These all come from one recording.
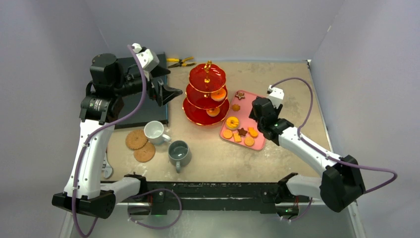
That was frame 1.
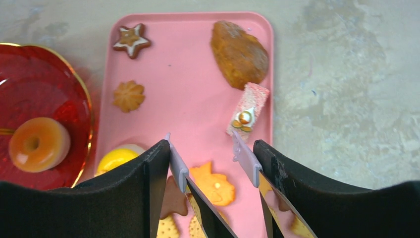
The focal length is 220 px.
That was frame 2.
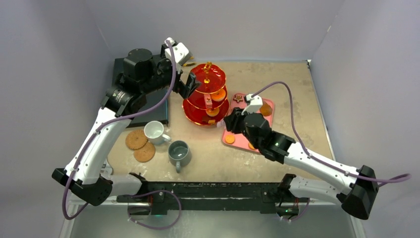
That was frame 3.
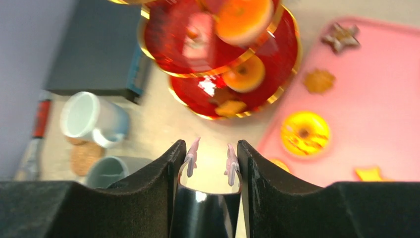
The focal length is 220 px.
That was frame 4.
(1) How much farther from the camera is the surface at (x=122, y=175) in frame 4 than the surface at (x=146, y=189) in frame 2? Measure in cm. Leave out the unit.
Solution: 29.6
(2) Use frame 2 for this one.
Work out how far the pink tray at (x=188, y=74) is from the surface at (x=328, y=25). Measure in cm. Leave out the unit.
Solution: 19.6
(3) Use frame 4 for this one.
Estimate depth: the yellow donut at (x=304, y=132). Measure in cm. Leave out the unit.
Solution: 29.8
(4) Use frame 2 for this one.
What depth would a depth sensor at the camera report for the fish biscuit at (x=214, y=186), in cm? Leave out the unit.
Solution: 25.3
